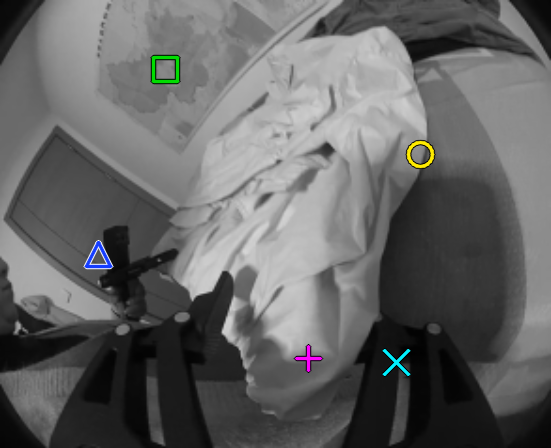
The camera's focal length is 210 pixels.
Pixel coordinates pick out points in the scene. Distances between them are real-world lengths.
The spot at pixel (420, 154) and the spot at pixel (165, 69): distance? 76.8 centimetres
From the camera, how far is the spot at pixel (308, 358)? I'd estimate 6.9 centimetres.
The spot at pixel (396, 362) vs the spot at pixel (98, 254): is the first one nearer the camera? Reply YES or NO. YES
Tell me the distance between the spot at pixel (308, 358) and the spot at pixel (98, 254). Approximately 171.0 centimetres.
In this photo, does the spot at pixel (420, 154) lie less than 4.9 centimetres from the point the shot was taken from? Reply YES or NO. NO
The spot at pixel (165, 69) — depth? Roughly 50.2 centimetres from the viewpoint.
